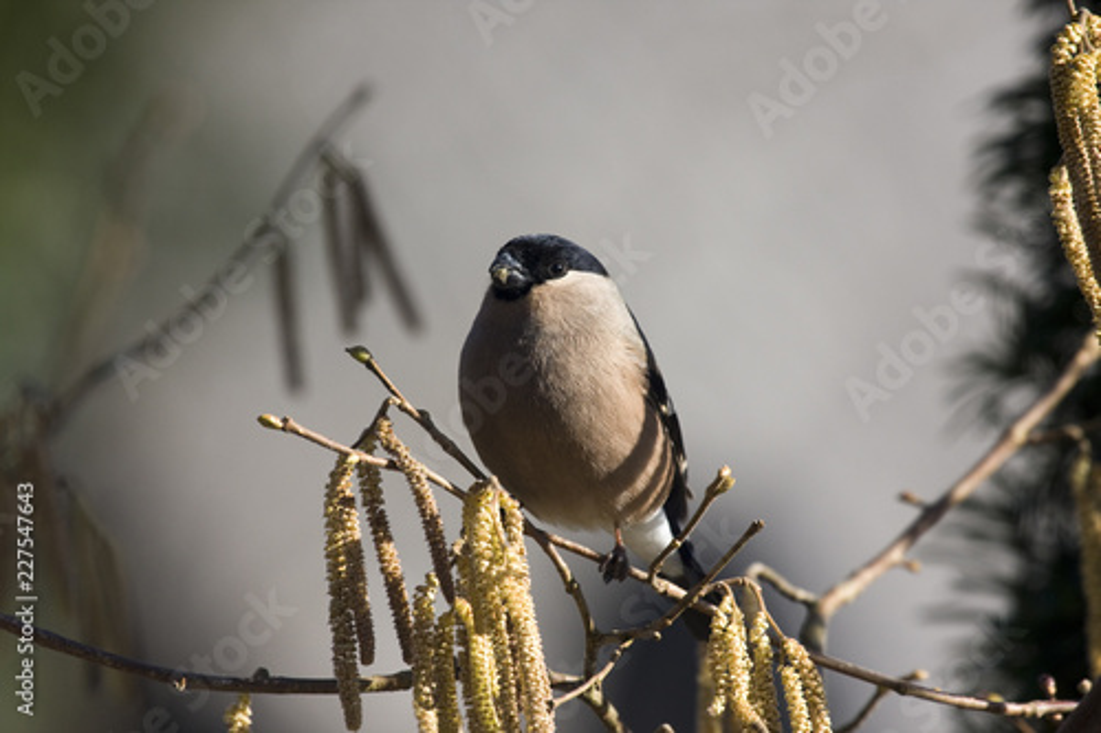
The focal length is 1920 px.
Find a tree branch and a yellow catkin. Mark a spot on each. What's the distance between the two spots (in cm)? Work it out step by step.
Tree branch: at (232, 267), depth: about 53.1 cm
Yellow catkin: at (342, 593), depth: about 41.4 cm
Offset in the image plane: about 8.8 cm
Depth offset = 53.1 - 41.4 = 11.7 cm
Total distance = sqrt(offset in the image plane^2 + depth offset^2) = sqrt(8.8^2 + 11.7^2) = 14.6 cm
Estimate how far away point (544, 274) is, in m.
0.61
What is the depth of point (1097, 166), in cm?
39.3
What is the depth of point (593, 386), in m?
0.59
